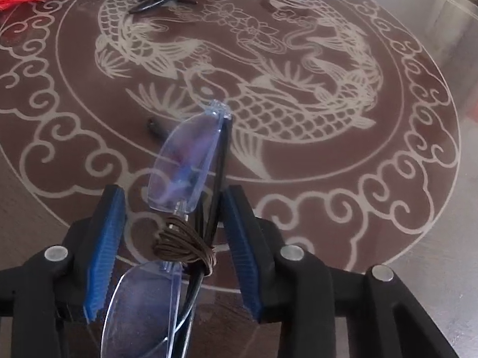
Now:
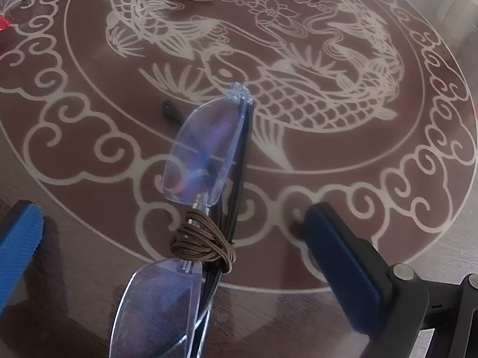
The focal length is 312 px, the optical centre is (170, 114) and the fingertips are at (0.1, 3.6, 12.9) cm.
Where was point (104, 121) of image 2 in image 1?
[94, 139]
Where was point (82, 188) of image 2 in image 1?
[74, 200]
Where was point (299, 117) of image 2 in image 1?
[277, 130]
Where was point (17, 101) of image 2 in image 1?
[13, 121]
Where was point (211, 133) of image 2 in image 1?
[193, 147]
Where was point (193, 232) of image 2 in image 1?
[173, 236]
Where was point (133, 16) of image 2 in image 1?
[120, 39]
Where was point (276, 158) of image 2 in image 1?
[255, 169]
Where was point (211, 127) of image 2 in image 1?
[193, 142]
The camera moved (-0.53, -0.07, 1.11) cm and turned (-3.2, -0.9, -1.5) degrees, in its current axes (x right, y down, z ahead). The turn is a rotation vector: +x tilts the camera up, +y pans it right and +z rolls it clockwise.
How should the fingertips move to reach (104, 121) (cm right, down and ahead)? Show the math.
Same point in image 1: (94, 139)
Lens distortion: small
Corrected for the turn = (94, 139) rotated by (3.2, 0.9, 1.5) degrees = (99, 120)
Shift in x = 99 − 104 = -5 px, too small to triangulate
Depth ≈ 14.4 cm
Right of the camera = (x − centre x) × depth / focal length = (104 − 170) × 14.4 / 312 = -3.0 cm
Down from the camera = (y − centre y) × depth / focal length = (121 − 114) × 14.4 / 312 = 0.3 cm
Offset = (right, down, depth) − fingertips = (-3.0, 0.3, 14.4) − (0.1, 3.6, 12.9) = (-3.1, -3.3, 1.5) cm
Between the fingers? no
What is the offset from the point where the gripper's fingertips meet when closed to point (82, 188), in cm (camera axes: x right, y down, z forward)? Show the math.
Same point in image 1: (74, 200)
Lens distortion: small
Corrected for the turn = (74, 200) rotated by (3.2, 0.9, 1.5) degrees = (79, 179)
Shift in y = 179 − 188 = -9 px, too small to triangulate
Depth ≈ 12.5 cm
Right of the camera ≈ -3.7 cm
Down from the camera ≈ 3.1 cm
Offset = (right, down, depth) − fingertips = (-3.7, 3.1, 12.5) − (0.1, 3.6, 12.9) = (-3.8, -0.5, -0.4) cm
Between the fingers? maybe
